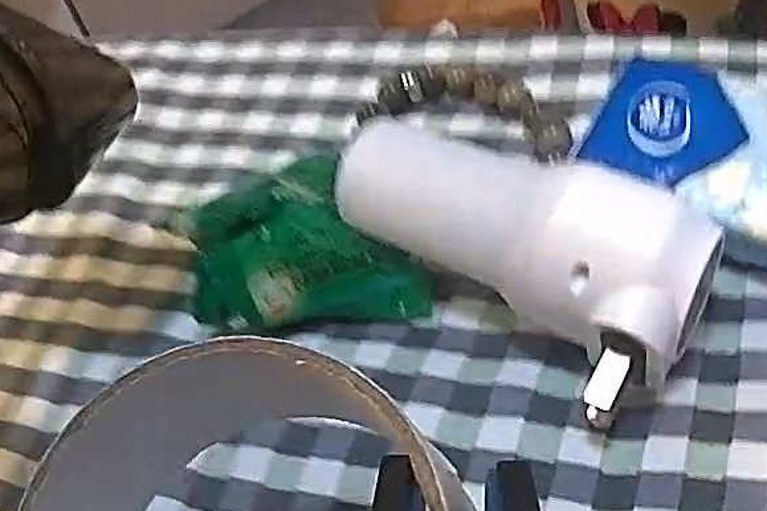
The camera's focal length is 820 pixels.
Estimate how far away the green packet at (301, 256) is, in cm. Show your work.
Physical span ≈ 4.6 cm
Edges: (279, 169), (318, 322)
Apparent span = √((318 - 279)² + (322 - 169)²) = 158 px
Distance = focal length × physical span / apparent span = 820 × 4.6 / 158 = 23.9 cm
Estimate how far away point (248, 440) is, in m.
0.207
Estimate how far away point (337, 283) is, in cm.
22.2
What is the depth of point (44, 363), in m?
0.237
